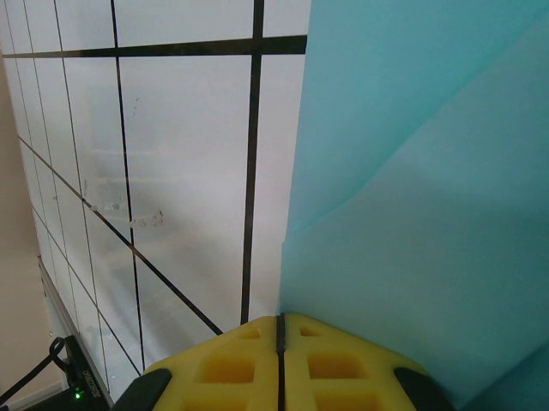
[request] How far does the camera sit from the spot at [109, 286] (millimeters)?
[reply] 245 mm
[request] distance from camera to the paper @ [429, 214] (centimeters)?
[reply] 6.1 cm
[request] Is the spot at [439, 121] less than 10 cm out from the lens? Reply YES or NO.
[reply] YES
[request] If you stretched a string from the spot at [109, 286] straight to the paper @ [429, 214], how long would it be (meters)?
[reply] 0.243 m
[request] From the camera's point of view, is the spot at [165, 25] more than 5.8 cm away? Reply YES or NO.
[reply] YES
